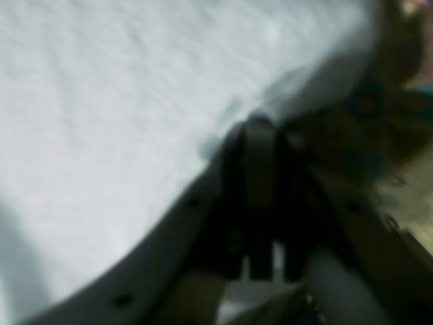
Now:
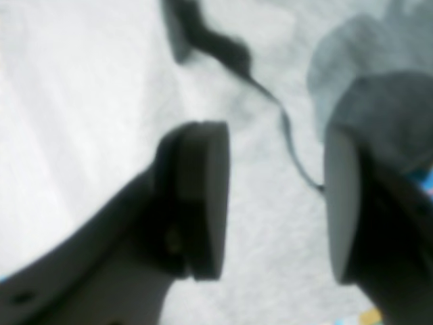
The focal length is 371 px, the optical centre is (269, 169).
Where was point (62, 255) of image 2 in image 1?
on the gripper
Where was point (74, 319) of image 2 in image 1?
on the gripper
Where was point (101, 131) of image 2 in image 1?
out of view
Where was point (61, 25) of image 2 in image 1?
out of view
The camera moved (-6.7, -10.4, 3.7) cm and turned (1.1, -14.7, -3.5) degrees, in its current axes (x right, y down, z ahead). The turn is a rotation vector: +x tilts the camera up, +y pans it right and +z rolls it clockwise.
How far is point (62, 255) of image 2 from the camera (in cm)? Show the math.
In image 1: it moves with the camera, so can't triangulate
Estimated depth ~ 6.7 cm
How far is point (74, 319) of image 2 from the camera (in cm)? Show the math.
In image 1: it moves with the camera, so can't triangulate
Estimated depth ~ 5.9 cm
